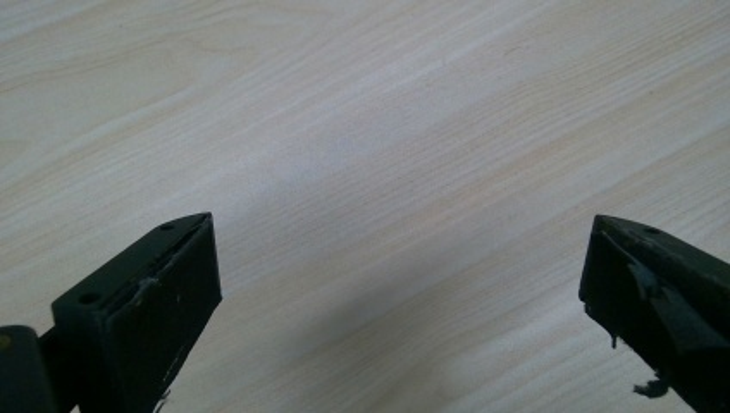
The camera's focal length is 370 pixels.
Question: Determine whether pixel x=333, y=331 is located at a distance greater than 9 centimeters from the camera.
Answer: yes

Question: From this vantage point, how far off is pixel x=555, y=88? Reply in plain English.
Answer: 16.5 centimeters from the camera.

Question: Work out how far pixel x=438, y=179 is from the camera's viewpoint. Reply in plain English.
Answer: Around 15.3 centimeters.

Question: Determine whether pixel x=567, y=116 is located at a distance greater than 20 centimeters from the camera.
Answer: no

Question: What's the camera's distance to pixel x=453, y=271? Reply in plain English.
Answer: The depth is 14.4 centimeters.

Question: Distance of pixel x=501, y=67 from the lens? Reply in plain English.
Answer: Roughly 16.7 centimeters.

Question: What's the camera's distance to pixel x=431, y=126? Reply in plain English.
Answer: Around 15.9 centimeters.

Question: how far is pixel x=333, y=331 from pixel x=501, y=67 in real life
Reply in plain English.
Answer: Estimated: 13.4 centimeters.

